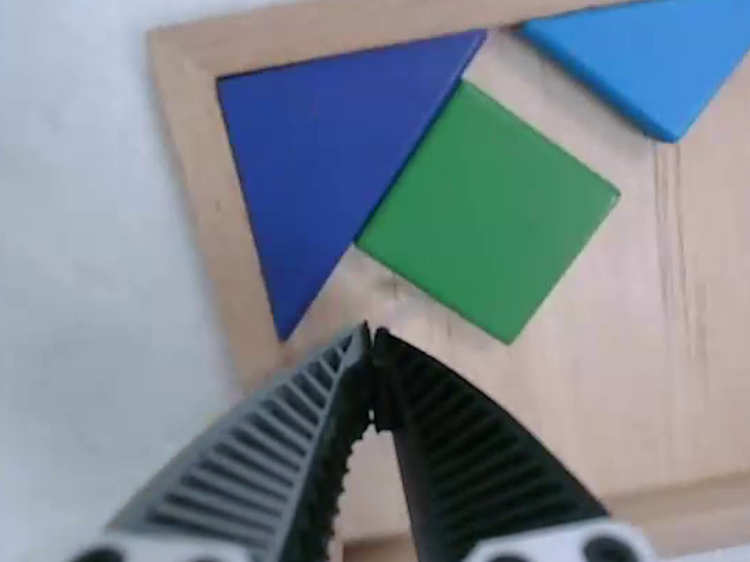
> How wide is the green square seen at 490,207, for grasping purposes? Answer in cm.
~3.6 cm
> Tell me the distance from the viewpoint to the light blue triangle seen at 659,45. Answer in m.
~0.109 m
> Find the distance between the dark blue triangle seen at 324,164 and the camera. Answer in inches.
~4.4 in
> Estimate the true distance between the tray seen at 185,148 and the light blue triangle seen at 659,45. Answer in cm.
~8.5 cm
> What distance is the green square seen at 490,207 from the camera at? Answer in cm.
~11.6 cm
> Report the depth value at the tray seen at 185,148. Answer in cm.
~11.2 cm
